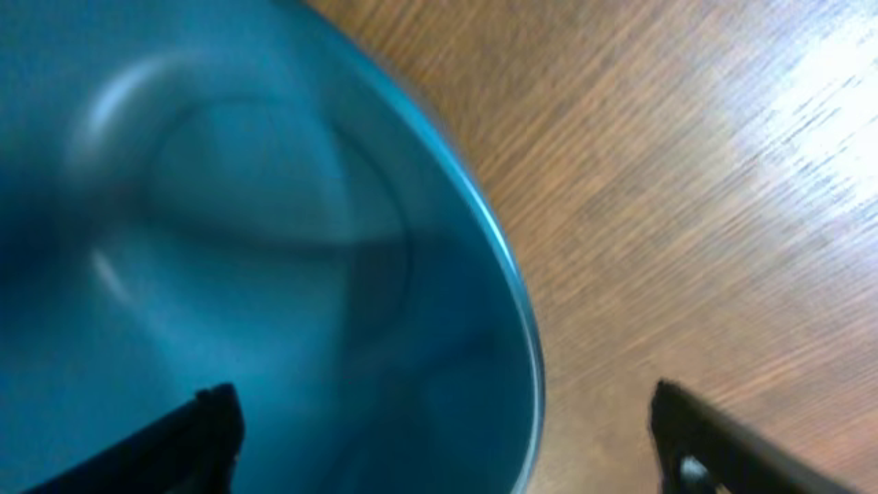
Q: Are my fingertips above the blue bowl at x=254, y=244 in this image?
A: No.
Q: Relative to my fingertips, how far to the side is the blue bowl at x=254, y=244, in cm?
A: 6.1 centimetres to the left, roughly.
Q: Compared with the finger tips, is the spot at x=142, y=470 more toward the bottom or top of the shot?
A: The spot at x=142, y=470 is closer to the bottom edge than the finger tips.
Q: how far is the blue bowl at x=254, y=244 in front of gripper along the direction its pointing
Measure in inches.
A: The blue bowl at x=254, y=244: 2.5 inches.
